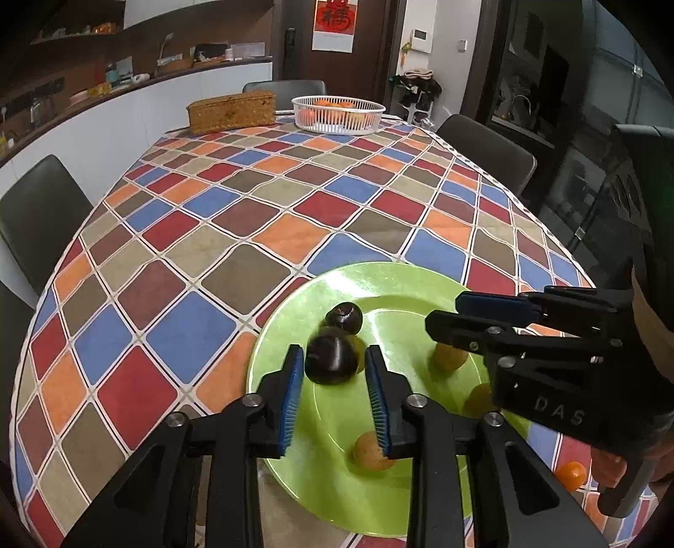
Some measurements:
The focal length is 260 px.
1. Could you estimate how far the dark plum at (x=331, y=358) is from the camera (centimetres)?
10.9 cm
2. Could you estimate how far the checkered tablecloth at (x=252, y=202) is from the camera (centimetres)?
32.5 cm
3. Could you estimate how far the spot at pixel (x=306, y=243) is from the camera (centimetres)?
27.5 cm
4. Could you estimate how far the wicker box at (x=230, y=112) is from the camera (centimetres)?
55.1 cm
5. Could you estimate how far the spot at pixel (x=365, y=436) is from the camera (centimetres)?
13.2 cm
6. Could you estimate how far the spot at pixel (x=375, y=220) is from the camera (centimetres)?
31.7 cm
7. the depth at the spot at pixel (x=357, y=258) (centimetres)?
26.5 cm
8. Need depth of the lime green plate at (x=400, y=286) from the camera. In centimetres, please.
22.5 cm
